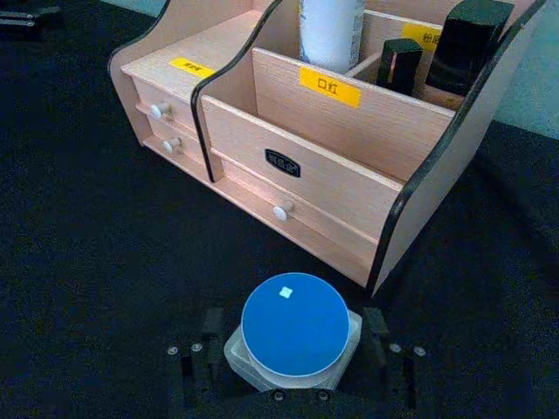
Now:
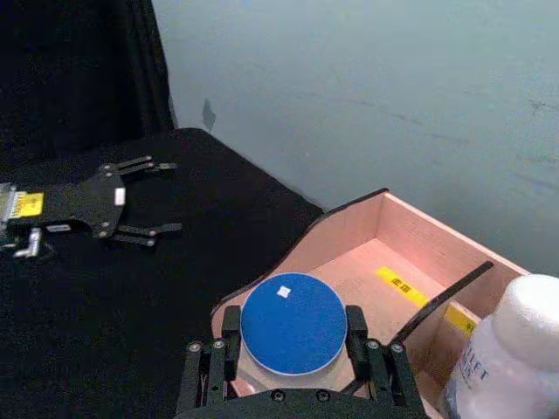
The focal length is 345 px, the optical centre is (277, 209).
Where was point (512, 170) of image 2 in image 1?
out of view
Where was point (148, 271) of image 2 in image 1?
[49, 102]
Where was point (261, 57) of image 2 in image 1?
out of view
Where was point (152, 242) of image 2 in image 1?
[32, 23]
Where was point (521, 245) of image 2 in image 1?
out of view
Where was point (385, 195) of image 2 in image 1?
out of view
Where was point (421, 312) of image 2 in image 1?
[275, 2]
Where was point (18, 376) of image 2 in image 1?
out of view
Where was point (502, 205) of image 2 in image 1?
out of view
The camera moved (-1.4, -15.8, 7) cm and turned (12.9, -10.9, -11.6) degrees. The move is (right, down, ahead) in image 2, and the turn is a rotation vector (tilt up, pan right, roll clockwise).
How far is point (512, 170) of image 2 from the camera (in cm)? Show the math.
Match in image 1: out of view, so can't triangulate
Depth ~ 29.6 cm
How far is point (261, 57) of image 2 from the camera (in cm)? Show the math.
Match in image 1: out of view, so can't triangulate
Depth ~ 53.1 cm
